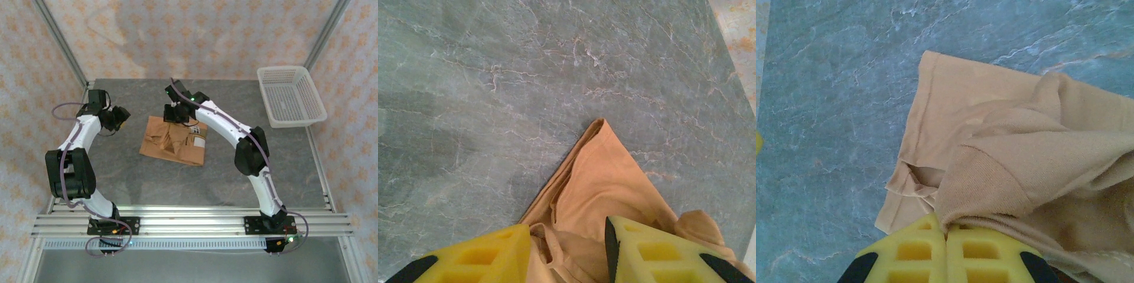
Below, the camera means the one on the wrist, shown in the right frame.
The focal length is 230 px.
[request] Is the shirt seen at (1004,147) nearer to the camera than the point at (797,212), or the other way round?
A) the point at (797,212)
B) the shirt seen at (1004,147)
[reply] B
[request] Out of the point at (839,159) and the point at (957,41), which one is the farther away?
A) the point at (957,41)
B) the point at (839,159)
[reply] B
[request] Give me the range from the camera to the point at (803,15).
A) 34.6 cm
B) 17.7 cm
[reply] A
